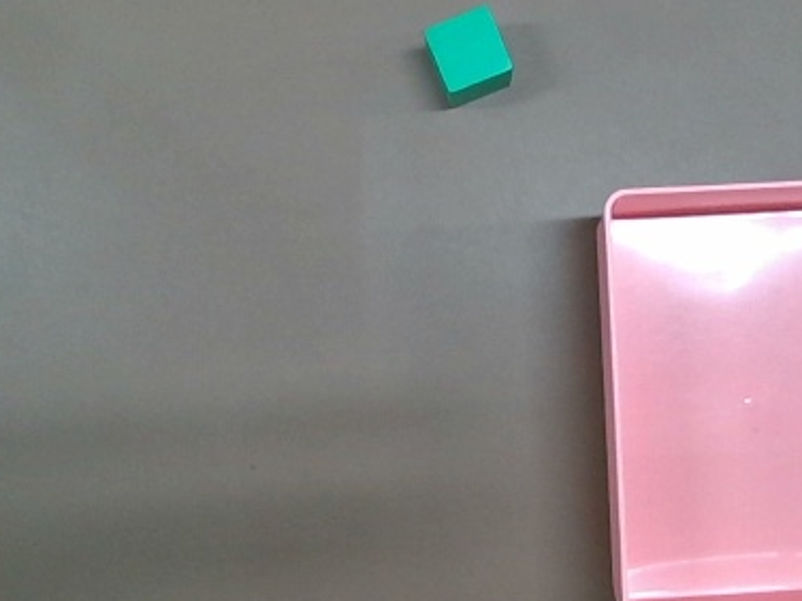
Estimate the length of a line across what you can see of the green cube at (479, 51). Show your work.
Physical size ≈ 4.8 cm
Edge pixels: (439, 68), (502, 42)
Size in pixels = √((502 − 439)² + (68 − 42)²) = 68 px
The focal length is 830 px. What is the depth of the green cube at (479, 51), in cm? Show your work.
Distance from the camera = focal length × physical size / size in pixels = 830 × 4.8 / 68 = 58.6 cm
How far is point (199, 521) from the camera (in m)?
0.644
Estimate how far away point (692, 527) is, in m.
0.648
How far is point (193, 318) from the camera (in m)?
0.636
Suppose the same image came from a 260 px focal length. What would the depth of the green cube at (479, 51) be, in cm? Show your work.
Distance from the camera = focal length × physical size / size in pixels = 260 × 4.8 / 68 = 18.4 cm
